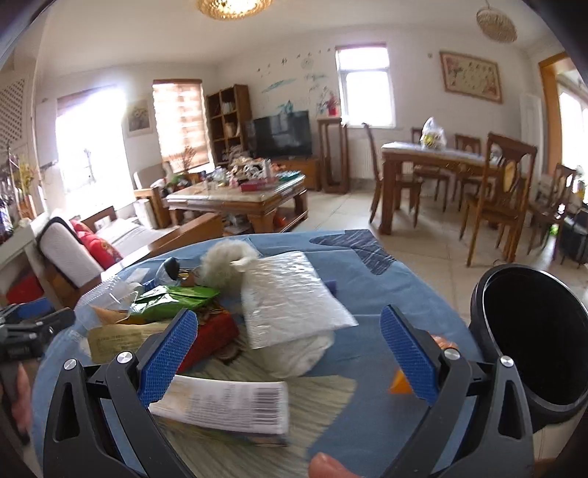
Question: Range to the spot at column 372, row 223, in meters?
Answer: 2.116 m

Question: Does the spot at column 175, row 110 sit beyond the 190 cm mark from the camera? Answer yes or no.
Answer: yes

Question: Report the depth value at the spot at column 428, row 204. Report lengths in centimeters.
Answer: 240.5 cm

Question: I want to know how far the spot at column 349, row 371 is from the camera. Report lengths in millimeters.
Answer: 162 mm

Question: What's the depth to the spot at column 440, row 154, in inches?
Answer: 51.6 in

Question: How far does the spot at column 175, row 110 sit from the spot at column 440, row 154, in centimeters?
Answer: 410.3 cm

